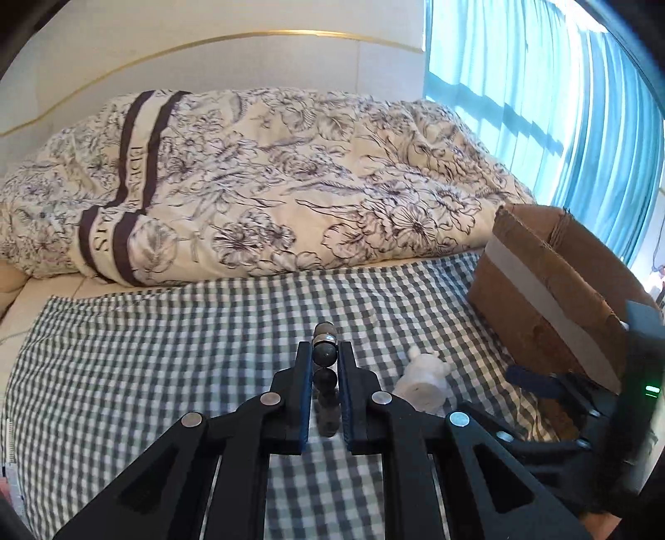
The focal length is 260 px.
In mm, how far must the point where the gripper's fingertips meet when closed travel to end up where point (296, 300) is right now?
210

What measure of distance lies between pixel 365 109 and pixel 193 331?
63.0 cm

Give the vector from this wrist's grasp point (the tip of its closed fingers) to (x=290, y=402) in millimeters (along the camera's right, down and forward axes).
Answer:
(-10, 5, -52)

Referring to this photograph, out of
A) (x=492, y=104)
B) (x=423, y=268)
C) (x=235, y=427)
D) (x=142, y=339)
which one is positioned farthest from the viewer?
(x=492, y=104)

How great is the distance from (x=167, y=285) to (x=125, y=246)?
0.095 meters

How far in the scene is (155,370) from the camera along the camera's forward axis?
0.242 metres

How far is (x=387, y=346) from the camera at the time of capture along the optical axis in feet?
0.940

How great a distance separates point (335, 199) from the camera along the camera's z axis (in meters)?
0.378

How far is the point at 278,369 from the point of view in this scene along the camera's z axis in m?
0.262

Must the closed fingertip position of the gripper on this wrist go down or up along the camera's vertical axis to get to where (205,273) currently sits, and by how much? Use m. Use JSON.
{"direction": "up", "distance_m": 0.051}

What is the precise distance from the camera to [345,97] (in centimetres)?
55.0

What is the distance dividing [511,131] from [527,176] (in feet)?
1.492

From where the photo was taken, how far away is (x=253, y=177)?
45.2 cm

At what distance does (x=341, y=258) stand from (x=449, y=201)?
24.0cm

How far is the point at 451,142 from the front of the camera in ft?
1.598

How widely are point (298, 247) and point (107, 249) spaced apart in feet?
1.022

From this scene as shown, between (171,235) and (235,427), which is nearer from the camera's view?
(235,427)

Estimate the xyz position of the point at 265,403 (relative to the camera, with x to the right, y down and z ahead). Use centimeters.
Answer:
(-1.9, 3.9, 7.7)

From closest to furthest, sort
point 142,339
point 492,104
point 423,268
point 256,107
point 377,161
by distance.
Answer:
point 142,339 → point 423,268 → point 377,161 → point 256,107 → point 492,104

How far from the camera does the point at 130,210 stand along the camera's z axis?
1.274 feet

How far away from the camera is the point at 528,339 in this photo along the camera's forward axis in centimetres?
22.2

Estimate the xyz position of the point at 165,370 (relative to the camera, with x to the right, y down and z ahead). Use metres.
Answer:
(-0.182, 0.099, 0.244)

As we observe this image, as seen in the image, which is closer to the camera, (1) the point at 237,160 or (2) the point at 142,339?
(2) the point at 142,339

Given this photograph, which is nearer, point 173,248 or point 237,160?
point 173,248

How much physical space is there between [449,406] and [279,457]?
176 millimetres

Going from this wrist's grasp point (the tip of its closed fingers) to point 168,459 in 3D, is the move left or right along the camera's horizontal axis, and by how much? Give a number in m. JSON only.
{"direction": "left", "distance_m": 0.043}

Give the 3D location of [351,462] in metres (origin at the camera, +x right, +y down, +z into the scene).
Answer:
(0.025, 0.154, 0.182)
